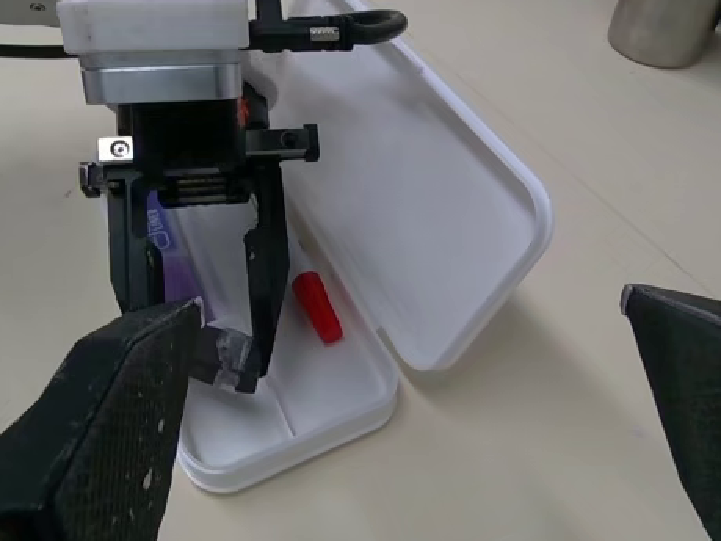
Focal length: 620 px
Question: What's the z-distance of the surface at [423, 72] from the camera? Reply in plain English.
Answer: Judging by eye, the surface at [423, 72] is 9.6in from the camera.

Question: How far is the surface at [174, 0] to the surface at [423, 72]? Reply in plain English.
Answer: In the real scene, the surface at [174, 0] and the surface at [423, 72] are separated by 4.4in, point to point.

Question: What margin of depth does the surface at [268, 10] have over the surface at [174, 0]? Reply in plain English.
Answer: The surface at [268, 10] sits deeper in the scene than the surface at [174, 0], by 1.9in.

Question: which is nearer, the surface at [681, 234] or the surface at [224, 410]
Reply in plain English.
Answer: Comparing the surface at [681, 234] with the surface at [224, 410], the nearer to the camera is the surface at [224, 410].

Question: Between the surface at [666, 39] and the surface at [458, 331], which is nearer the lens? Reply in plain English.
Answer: Comparing the surface at [458, 331] with the surface at [666, 39], the nearer to the camera is the surface at [458, 331].

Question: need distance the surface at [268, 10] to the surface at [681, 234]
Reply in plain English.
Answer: The real-world distance between the surface at [268, 10] and the surface at [681, 234] is approximately 10.4in.

